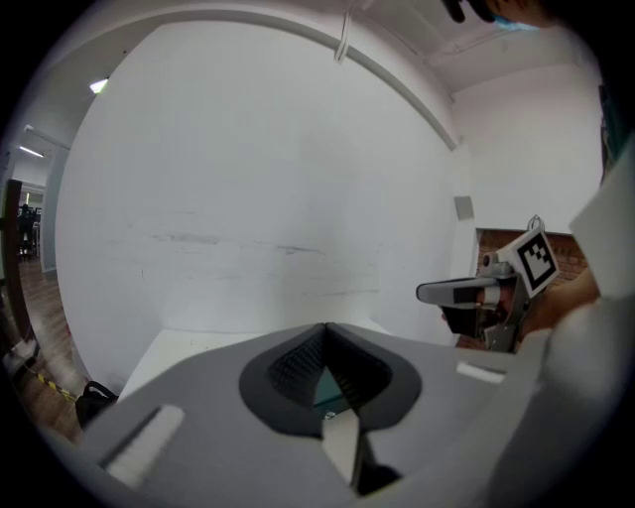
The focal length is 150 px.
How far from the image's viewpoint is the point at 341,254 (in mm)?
528

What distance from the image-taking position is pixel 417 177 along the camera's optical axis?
69.2 cm

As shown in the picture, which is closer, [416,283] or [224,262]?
[224,262]

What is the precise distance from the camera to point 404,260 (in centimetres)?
69.8

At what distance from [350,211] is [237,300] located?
47.2cm

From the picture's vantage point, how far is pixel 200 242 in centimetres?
33.6

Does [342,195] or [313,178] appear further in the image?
[342,195]

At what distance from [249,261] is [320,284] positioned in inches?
9.59

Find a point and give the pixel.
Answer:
(325, 327)

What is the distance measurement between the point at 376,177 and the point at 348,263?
377mm

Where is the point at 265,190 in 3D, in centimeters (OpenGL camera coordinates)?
(-15.4, 17.7, -39.3)

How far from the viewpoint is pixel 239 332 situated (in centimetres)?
40.3

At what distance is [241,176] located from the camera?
14.13 inches

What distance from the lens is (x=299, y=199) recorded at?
0.439m

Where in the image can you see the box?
(325, 387)

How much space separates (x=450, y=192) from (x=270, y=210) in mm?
1361

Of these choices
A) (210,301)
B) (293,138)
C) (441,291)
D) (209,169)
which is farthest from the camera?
(293,138)

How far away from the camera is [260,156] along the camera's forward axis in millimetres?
371

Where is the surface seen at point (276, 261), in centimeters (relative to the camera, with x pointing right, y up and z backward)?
(-12.9, -2.4, -43.2)
